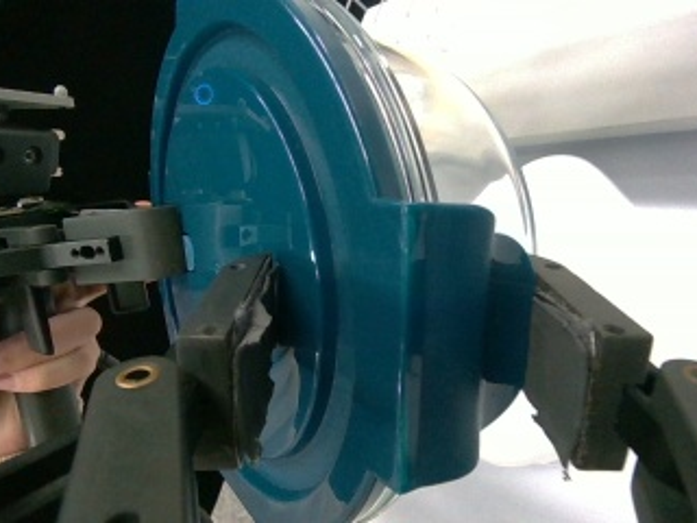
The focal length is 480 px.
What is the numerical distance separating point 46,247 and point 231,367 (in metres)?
0.126

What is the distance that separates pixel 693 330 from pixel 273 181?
214 mm

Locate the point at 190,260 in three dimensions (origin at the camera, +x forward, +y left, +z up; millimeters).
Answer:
(170, 57, 0)

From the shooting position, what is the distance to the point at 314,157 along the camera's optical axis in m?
0.086

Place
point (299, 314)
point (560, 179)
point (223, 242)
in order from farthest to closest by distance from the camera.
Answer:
point (560, 179) → point (223, 242) → point (299, 314)

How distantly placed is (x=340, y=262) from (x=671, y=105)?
0.804 ft

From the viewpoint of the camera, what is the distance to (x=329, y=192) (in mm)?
83

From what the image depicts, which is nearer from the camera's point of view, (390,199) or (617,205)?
(390,199)

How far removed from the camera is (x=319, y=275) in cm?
8.6

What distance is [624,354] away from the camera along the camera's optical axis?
0.066m

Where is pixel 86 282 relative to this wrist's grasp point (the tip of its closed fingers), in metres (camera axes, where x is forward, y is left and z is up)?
(0.052, 0.100, -0.001)

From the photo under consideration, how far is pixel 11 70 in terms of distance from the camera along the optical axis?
0.911 m

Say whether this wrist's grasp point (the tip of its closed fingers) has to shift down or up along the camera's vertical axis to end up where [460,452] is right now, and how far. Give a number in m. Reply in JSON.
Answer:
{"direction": "down", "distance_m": 0.026}

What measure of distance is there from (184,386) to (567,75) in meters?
0.314

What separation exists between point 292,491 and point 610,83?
0.277 m

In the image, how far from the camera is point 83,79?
3.206 feet

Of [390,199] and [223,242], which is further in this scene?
[223,242]

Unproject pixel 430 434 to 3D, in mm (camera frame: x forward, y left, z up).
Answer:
(77, -13, -28)

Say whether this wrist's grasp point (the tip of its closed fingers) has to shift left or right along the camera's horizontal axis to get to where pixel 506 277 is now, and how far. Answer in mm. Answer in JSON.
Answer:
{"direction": "right", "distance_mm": 19}

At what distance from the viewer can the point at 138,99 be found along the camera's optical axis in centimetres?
103.4

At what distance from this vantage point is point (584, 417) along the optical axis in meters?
0.068

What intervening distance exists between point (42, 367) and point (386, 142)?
0.209m

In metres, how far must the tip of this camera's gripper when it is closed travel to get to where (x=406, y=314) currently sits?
0.042

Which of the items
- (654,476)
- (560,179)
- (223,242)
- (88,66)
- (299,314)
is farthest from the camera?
(88,66)

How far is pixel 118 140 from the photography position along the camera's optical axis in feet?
3.427

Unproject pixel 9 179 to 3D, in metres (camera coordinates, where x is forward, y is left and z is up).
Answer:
(0.211, 0.152, 0.037)

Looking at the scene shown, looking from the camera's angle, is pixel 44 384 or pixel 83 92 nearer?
pixel 44 384
